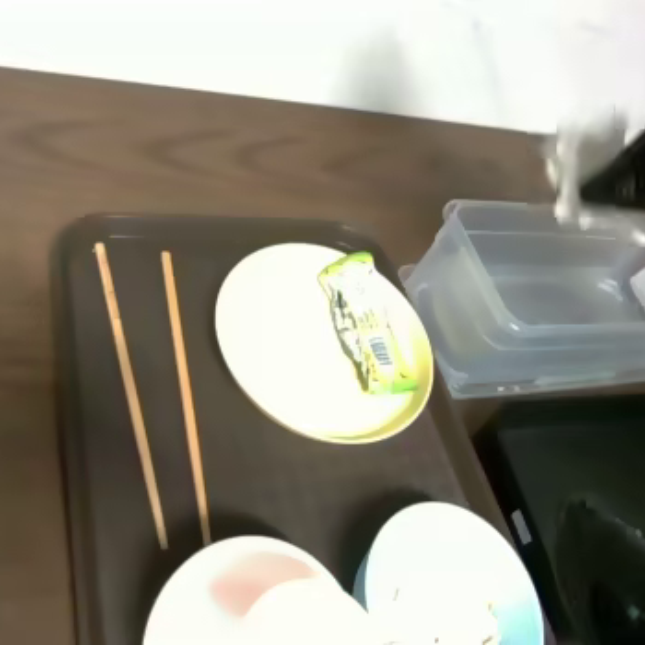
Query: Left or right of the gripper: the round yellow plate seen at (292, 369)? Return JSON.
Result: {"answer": "right"}
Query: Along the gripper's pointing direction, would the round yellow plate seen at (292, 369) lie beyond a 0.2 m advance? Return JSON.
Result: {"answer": true}
